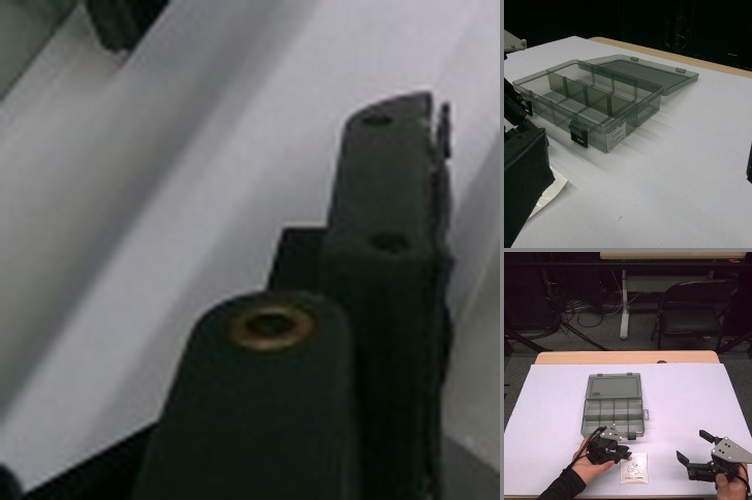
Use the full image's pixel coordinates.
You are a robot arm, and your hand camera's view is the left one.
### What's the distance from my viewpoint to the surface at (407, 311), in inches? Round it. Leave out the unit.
3

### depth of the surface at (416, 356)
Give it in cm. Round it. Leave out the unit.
8

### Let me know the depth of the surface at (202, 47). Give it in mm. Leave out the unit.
127

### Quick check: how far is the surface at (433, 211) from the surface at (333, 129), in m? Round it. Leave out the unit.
0.04

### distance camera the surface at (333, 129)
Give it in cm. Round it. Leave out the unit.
12

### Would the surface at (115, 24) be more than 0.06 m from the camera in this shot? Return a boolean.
True

